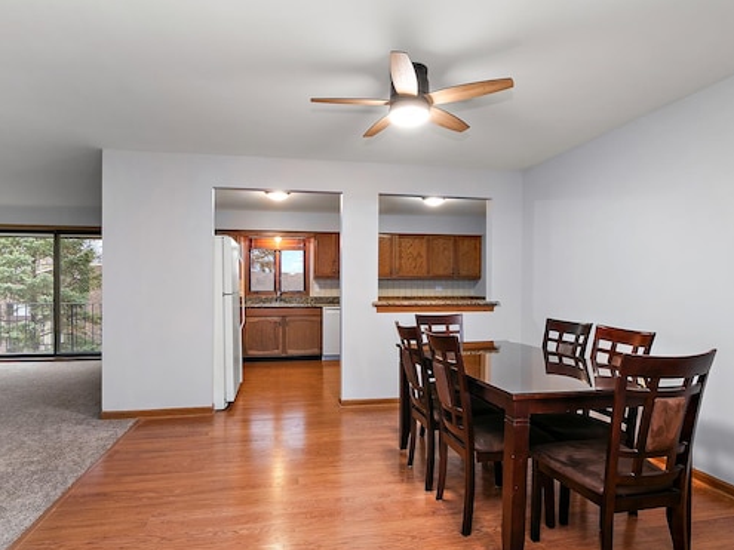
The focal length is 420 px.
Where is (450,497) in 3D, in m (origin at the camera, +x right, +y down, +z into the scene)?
(0.47, 1.27, 2.33)

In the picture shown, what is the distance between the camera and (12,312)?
637cm

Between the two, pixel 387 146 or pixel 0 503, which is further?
pixel 387 146

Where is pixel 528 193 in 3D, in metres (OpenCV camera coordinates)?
(1.70, -0.85, 4.50)

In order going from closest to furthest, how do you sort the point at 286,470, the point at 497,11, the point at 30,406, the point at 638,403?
the point at 638,403, the point at 497,11, the point at 286,470, the point at 30,406

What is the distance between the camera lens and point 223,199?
19.3ft

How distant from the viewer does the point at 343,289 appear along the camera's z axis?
163 inches

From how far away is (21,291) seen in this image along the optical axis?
6.38m

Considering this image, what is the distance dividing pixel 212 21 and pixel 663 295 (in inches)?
125

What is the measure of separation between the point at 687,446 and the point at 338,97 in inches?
101

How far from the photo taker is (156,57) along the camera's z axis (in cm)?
224

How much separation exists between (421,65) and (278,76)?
83cm

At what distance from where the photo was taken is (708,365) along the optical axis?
1.55 metres

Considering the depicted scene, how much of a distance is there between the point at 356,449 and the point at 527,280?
2.61 metres

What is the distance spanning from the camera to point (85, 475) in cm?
254

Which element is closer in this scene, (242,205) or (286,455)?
(286,455)

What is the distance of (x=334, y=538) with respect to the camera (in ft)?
6.30

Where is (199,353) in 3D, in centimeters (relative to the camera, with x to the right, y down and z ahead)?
(-156, 73, 378)

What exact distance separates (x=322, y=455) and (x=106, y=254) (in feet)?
8.51

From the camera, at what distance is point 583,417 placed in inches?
91.7

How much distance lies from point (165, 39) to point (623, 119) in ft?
10.1

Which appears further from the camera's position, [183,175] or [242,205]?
[242,205]

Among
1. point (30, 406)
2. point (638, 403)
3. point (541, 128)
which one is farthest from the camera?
point (30, 406)
